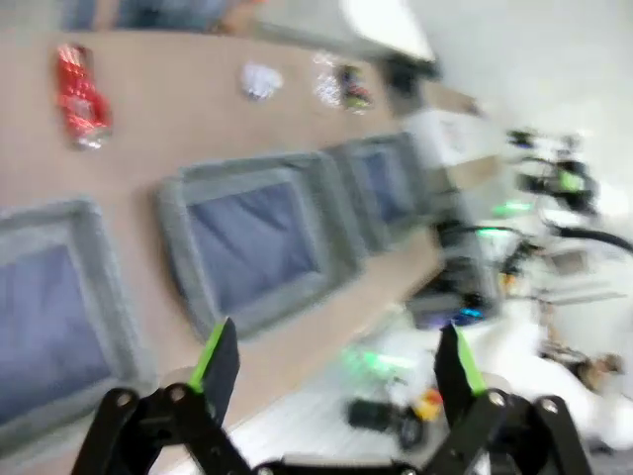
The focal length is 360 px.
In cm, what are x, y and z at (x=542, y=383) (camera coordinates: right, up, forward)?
(46.4, -29.7, 60.9)

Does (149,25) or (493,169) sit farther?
(493,169)

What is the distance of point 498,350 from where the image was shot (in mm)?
670

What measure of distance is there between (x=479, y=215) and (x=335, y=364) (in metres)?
1.436

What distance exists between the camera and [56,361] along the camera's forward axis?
30.2 centimetres

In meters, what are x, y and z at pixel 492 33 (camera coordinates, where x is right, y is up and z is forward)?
(1.730, 2.105, 2.905)

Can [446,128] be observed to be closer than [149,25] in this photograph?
No

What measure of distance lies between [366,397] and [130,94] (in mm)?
845

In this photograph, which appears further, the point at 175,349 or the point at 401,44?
the point at 401,44

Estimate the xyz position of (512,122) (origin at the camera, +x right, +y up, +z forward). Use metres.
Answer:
(1.923, 1.195, 3.106)

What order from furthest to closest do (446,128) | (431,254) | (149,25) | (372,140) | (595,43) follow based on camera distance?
(595,43), (446,128), (431,254), (372,140), (149,25)

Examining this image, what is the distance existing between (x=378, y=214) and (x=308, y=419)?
478 mm

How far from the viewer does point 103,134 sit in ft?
1.268

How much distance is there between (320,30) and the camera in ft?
7.074

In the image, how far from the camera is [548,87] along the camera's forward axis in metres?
2.755

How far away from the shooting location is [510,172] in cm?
324.1

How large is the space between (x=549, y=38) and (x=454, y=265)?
254.7 centimetres

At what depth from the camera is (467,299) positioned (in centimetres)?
197.7

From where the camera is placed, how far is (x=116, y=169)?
0.398 metres

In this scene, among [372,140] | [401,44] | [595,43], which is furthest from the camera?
[595,43]

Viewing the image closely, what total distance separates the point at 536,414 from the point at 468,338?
782 millimetres

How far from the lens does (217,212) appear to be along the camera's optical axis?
19.50 inches

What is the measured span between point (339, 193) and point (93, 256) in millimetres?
385
